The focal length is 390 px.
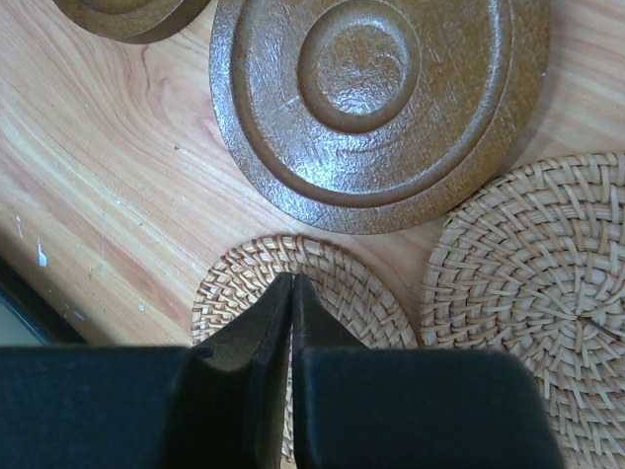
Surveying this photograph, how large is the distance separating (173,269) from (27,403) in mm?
163

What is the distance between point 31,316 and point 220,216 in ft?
0.433

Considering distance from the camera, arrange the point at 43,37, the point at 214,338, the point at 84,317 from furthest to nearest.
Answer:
1. the point at 84,317
2. the point at 43,37
3. the point at 214,338

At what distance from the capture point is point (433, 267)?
0.436 ft

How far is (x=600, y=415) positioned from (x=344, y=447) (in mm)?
134

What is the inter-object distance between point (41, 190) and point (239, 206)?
0.133m

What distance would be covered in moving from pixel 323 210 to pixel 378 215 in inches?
0.79

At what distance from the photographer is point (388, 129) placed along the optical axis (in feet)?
0.402

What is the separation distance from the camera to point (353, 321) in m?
0.149

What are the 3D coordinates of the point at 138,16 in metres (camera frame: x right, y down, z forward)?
(-0.069, -0.086, 0.149)

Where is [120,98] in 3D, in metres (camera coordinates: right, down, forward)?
(-0.089, -0.064, 0.177)

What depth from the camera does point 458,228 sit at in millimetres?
127

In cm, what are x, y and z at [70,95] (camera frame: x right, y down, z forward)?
(-12.1, -7.0, 18.9)

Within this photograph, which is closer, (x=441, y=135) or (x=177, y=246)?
(x=441, y=135)

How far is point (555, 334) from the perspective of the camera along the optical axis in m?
0.122

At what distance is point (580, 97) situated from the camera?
0.355 feet

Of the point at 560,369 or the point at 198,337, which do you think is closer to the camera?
the point at 560,369

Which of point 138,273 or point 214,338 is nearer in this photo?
point 214,338

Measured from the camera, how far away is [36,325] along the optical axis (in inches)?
8.07

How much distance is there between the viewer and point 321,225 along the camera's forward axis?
0.139m

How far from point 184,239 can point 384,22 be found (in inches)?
4.86

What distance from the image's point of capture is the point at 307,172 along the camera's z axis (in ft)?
0.447

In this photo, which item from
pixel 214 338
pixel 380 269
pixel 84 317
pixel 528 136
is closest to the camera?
pixel 214 338
